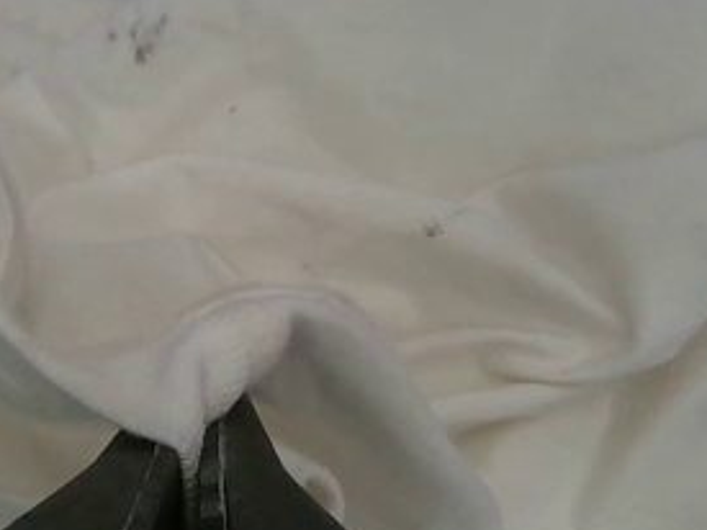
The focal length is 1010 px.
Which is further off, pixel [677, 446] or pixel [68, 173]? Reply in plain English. Pixel [68, 173] lies farther out.
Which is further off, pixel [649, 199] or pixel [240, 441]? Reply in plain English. Pixel [649, 199] lies farther out.
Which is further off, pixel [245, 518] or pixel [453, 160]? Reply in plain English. Pixel [453, 160] lies farther out.
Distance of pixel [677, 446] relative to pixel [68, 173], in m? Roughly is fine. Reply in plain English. About 0.19 m, straight-line.
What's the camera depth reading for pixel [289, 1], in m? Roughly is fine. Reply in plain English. It's 0.29 m away.
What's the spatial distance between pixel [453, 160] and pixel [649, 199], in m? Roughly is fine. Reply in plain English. The distance is about 0.06 m.
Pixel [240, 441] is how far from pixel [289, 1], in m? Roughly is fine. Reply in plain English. Roughly 0.19 m in a straight line.
